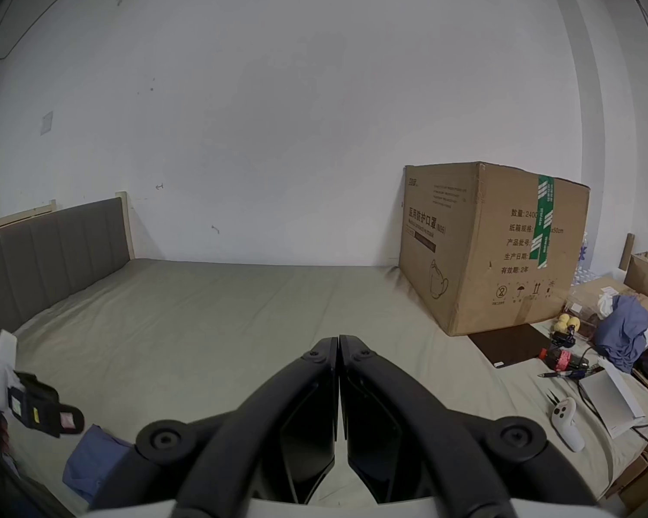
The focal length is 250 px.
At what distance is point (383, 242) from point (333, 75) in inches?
33.16

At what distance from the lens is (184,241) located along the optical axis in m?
1.180

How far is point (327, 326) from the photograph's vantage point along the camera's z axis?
0.719m

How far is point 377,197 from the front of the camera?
43.76 inches

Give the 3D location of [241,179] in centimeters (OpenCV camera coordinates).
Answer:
(-39.9, -36.5, 108.3)

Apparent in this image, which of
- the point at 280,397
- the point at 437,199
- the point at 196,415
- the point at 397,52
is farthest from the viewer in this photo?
the point at 397,52

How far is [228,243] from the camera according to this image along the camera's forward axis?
1.183m

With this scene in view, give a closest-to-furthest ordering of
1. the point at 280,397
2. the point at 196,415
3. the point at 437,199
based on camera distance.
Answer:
1. the point at 280,397
2. the point at 196,415
3. the point at 437,199

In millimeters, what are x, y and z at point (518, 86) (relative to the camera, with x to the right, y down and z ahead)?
(1114, -966, 857)

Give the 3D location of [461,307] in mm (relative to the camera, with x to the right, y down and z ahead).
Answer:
(383, 147, 619)

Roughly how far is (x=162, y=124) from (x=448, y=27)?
5.285 ft

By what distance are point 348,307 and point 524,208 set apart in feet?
2.084

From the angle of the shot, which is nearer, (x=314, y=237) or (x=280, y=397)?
(x=280, y=397)

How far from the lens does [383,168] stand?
1065 millimetres

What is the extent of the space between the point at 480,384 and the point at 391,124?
1.073m

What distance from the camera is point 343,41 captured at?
2.786ft

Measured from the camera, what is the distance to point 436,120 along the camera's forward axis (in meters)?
0.971

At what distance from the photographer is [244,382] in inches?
19.51

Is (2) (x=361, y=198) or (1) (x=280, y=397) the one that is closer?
(1) (x=280, y=397)

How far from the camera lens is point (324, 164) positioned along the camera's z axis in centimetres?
106.1

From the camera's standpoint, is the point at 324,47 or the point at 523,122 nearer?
the point at 324,47

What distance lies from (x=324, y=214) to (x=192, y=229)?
694mm

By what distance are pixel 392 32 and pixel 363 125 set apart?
1.788ft
